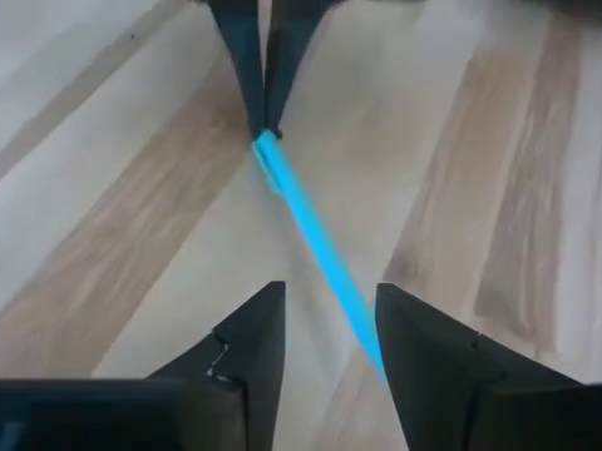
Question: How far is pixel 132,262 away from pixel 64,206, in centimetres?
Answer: 4.3 cm

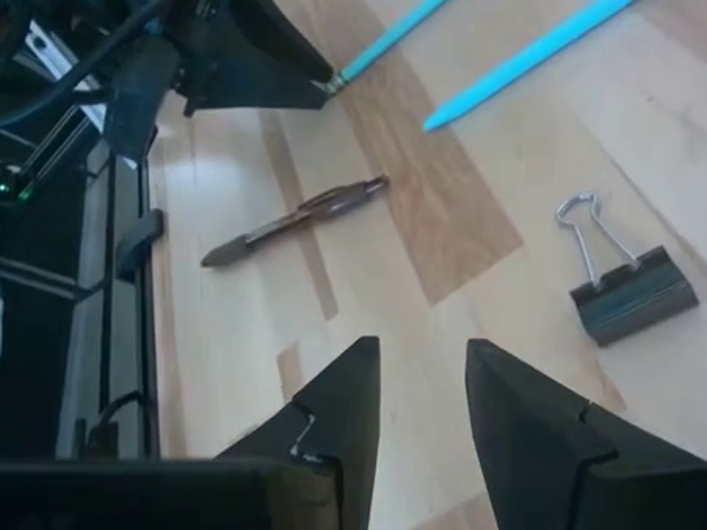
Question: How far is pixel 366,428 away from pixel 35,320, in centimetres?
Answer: 246.1 cm

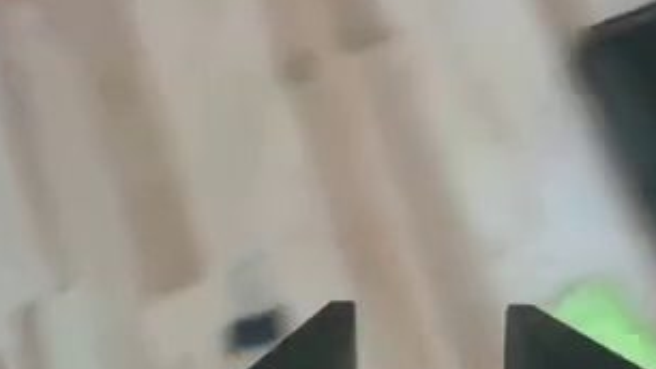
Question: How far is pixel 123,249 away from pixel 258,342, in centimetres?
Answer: 11.2 cm

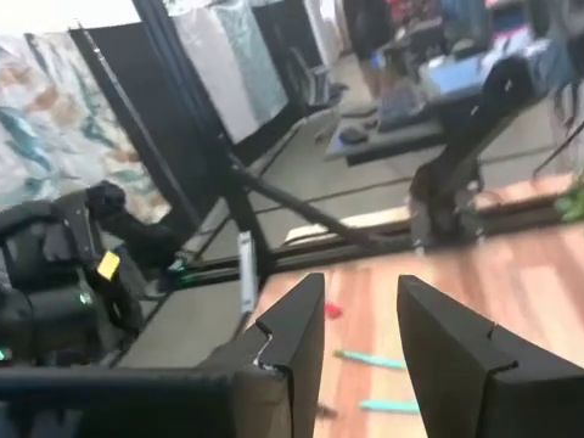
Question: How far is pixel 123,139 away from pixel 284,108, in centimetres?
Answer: 248.7 cm

